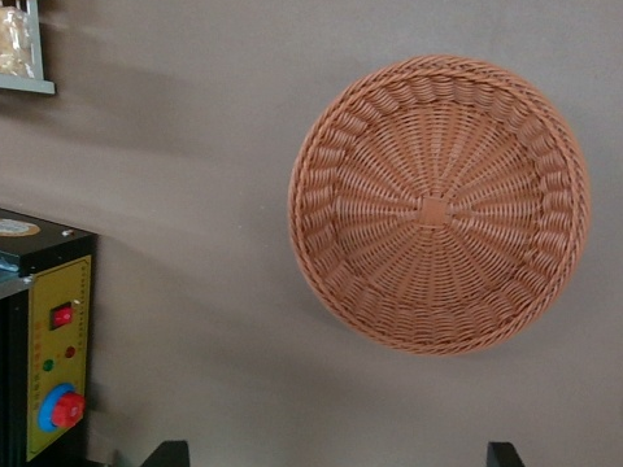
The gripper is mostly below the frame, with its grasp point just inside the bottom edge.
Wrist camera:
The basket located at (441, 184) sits 52.5 centimeters from the camera.
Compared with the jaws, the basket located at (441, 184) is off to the right.
